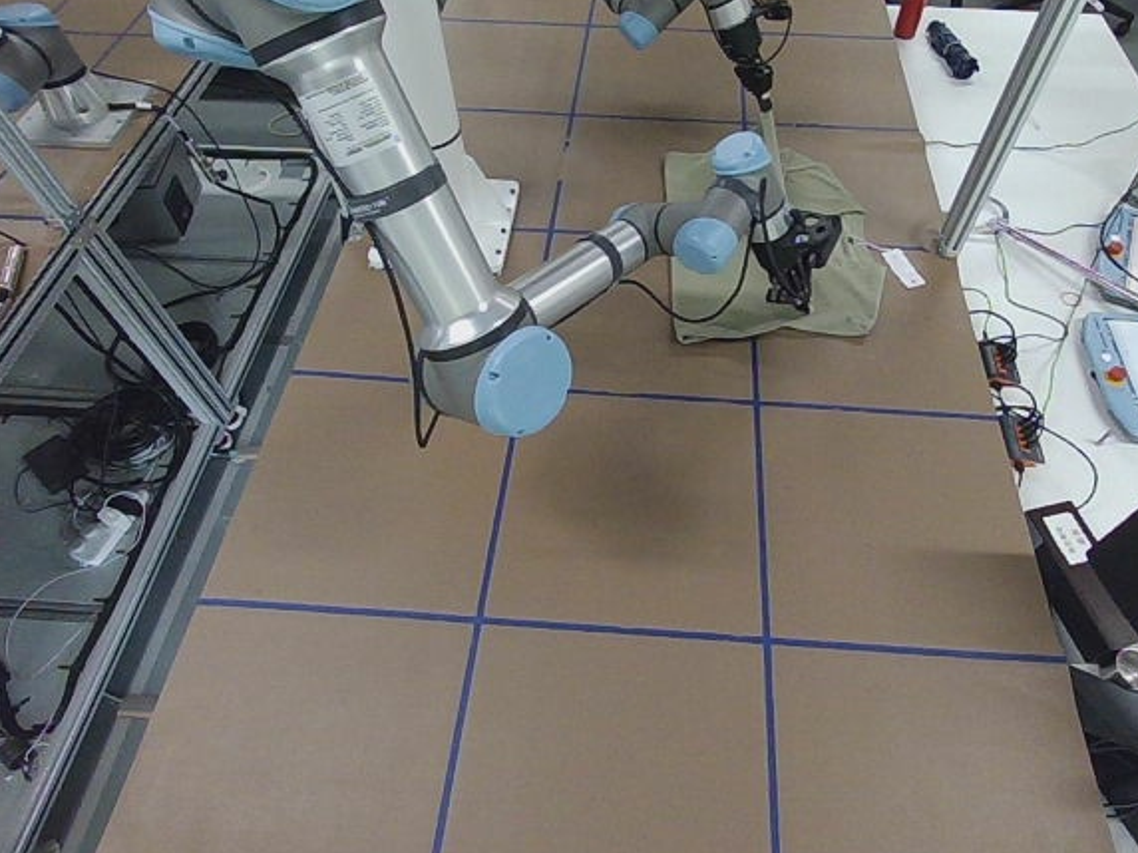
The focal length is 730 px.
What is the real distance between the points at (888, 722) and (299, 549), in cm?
85.0
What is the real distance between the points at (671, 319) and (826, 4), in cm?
128.1
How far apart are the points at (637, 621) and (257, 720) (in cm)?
50.8
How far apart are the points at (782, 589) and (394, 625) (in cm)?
54.6
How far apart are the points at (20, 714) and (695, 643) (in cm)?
160.5
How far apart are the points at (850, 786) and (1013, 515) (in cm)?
48.5
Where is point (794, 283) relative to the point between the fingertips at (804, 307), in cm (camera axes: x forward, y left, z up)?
-7.2, 3.4, 2.7
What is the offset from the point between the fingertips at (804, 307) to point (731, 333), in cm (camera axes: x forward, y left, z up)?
7.0, 11.3, -3.6
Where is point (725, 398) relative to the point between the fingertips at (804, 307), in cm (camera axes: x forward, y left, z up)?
0.9, 13.2, -15.3
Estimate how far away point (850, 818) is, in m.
0.882
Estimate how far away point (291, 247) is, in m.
2.482
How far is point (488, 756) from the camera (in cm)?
92.2
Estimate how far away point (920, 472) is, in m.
1.158
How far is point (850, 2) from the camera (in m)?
2.035
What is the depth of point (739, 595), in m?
1.039
